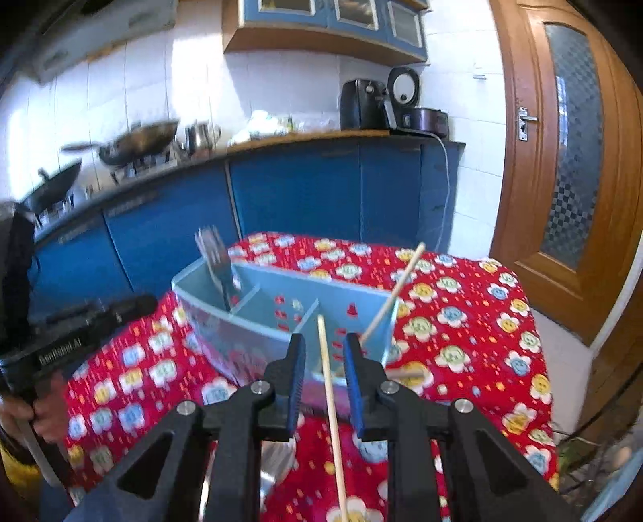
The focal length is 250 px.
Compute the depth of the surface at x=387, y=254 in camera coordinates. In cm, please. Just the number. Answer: 43.2
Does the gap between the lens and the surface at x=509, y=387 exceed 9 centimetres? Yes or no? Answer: yes
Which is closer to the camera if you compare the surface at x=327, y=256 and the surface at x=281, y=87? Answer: surface at x=327, y=256
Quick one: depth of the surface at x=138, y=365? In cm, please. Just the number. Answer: 24.3
